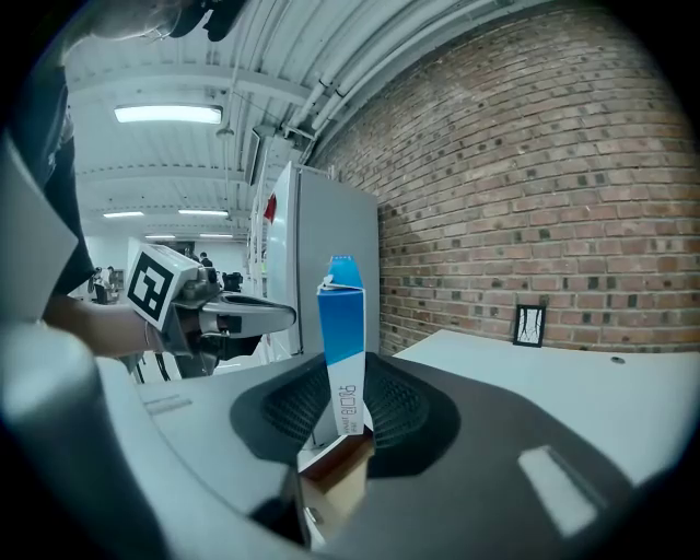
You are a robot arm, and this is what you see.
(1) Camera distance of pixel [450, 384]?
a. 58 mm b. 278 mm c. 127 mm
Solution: a
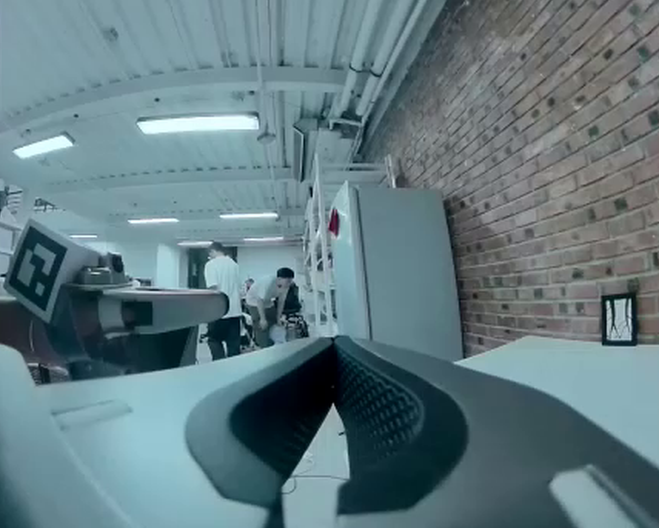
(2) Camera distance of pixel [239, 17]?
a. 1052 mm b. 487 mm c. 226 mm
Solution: a
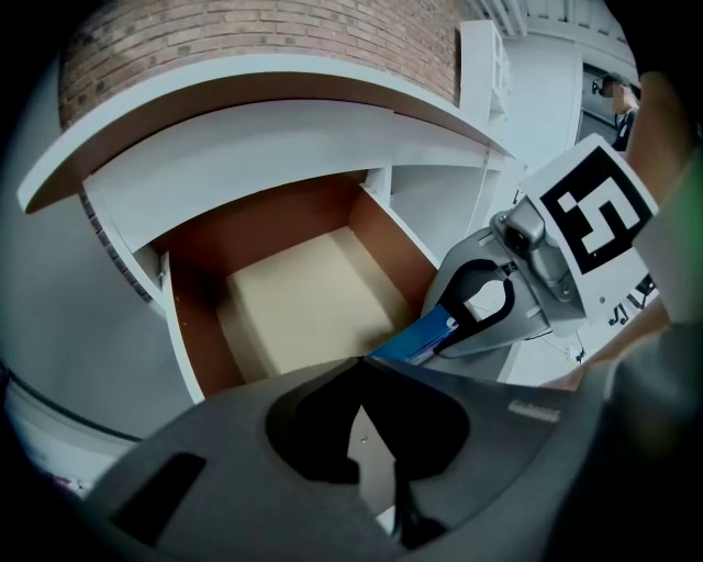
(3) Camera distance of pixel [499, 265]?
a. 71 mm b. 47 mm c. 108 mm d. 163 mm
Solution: c
